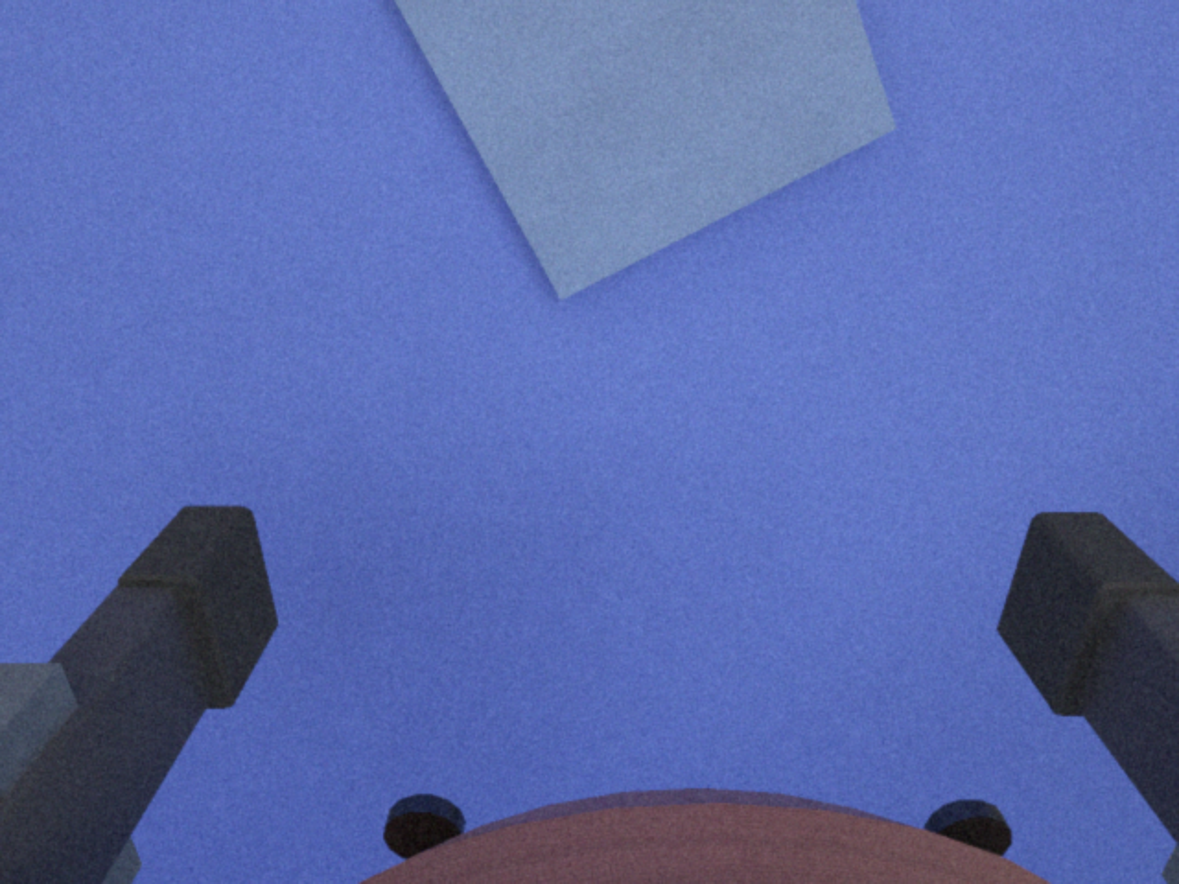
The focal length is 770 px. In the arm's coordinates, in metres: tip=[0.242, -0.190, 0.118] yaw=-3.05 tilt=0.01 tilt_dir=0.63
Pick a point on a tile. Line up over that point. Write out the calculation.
Tile: pixel (647, 111)
Spot straight below the gripper: (620, 294)
Error right in the image ≈ 0.005 m
Error up in the image ≈ 0.052 m
Image right, in the arm's axes = (cos(yaw), sin(yaw)) = (cos(-3.05), sin(-3.05)) = (-0.996, -0.091)
Image up, in the arm's axes = (-sin(yaw), cos(yaw)) = (0.091, -0.996)
Move = error right × image right + error up × image up = 0.005 × (-0.996, -0.091) + 0.052 × (0.091, -0.996) = (0.000, -0.052) m
Goal = tip + move = (0.242, -0.190) + (0.000, -0.052) = (0.242, -0.242) m
Length of the move = √(0.000² + (-0.052)²) = 0.052 m
Lined up to begin with (within 0.02 m)? 0.052 ≥ 0.02, so no
